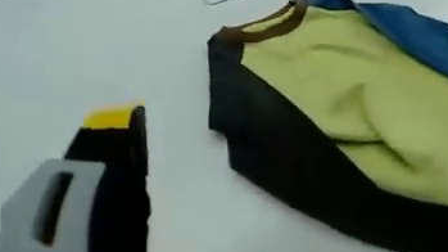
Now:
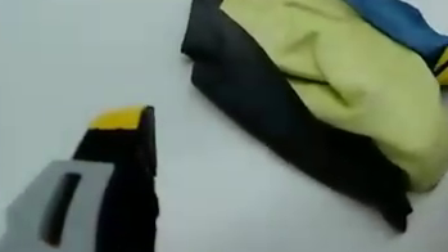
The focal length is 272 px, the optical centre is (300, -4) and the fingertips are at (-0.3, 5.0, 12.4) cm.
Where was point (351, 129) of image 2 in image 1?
[421, 195]
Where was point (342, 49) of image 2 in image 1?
[391, 97]
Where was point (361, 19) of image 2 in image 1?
[403, 54]
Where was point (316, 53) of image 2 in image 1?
[365, 109]
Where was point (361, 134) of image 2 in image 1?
[433, 200]
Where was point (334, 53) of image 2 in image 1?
[384, 104]
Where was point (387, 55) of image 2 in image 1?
[440, 96]
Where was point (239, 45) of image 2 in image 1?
[273, 110]
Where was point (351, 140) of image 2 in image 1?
[420, 205]
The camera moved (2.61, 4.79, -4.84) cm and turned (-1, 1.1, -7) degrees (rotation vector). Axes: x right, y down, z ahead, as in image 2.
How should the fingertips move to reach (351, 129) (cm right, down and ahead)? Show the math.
In image 1: (421, 195)
Lens distortion: too large to triangulate
Depth ≈ 19.4 cm
Right of the camera ≈ 4.0 cm
Down from the camera ≈ 10.5 cm
Offset = (right, down, depth) − fingertips = (4.0, 10.5, 19.4) − (-0.3, 5.0, 12.4) = (4.3, 5.5, 7.0) cm
If I closed now, would that point be between the fingertips? no
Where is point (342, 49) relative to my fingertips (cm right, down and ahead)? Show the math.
In image 1: (391, 97)
Lens distortion: too large to triangulate
Depth ≈ 31.0 cm
Right of the camera ≈ 4.9 cm
Down from the camera ≈ 6.2 cm
Offset = (right, down, depth) − fingertips = (4.9, 6.2, 31.0) − (-0.3, 5.0, 12.4) = (5.2, 1.2, 18.6) cm
If I closed now, would that point be between the fingertips? no
